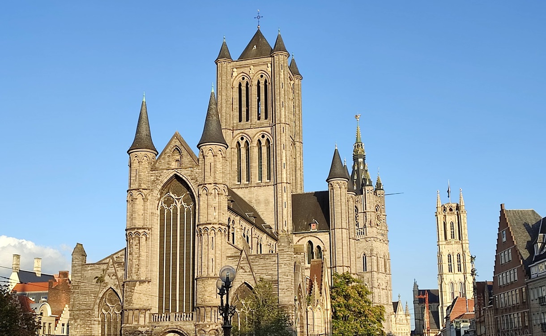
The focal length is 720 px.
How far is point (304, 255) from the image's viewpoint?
207 ft

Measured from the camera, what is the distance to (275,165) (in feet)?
249

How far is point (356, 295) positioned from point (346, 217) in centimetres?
1017

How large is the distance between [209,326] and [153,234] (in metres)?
8.85

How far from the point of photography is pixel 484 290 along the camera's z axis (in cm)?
7181

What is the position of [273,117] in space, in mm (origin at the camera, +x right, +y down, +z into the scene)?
(24, -5439, 77500)

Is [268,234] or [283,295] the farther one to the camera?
[268,234]

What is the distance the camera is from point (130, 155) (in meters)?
58.4

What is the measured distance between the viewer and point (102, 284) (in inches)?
2229

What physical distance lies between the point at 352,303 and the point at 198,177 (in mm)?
22394

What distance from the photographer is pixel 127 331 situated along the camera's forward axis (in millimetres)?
53969

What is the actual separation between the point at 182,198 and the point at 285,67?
2716cm

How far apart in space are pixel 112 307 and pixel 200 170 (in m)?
12.9

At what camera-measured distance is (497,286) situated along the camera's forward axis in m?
65.2

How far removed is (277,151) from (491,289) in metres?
26.7

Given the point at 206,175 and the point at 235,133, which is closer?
the point at 206,175

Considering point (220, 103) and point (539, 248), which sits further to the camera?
point (220, 103)

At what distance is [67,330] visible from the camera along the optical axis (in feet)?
219

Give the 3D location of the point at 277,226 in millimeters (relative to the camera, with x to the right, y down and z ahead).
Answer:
(440, 6003, 74312)

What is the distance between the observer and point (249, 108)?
79125mm

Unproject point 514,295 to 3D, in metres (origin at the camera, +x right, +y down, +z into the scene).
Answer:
(20.49, 10.80, 60.88)
